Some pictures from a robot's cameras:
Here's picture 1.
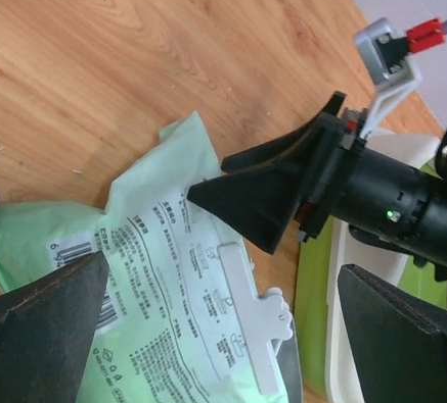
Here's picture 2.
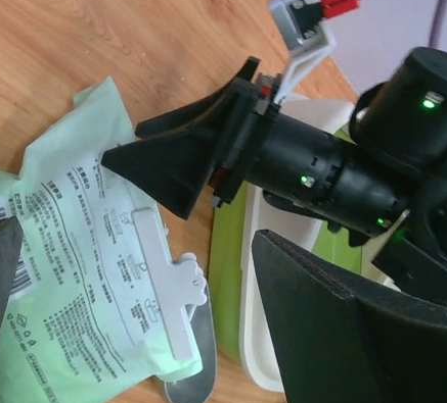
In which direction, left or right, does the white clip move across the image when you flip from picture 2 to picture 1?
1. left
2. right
2. right

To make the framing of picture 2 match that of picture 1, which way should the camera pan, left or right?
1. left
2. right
1. left

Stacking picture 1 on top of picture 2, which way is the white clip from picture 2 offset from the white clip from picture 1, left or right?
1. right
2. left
2. left

